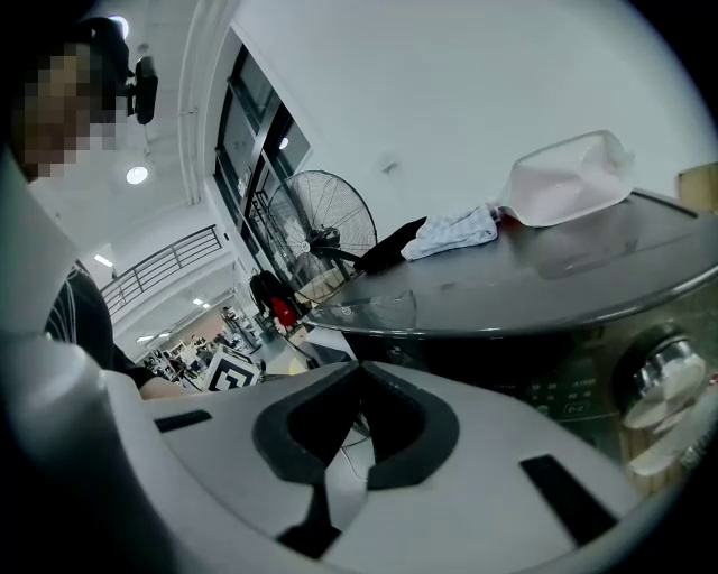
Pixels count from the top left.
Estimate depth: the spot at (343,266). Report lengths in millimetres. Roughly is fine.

About 1100mm

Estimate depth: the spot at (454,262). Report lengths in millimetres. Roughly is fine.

About 204mm

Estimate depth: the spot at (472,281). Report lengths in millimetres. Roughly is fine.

About 140mm

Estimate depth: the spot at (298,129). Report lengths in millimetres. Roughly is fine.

About 1506mm

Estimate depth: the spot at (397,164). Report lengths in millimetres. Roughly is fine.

About 787mm

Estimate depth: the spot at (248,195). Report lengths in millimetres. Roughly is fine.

About 2581mm

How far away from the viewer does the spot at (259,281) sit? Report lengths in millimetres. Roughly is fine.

About 3162mm

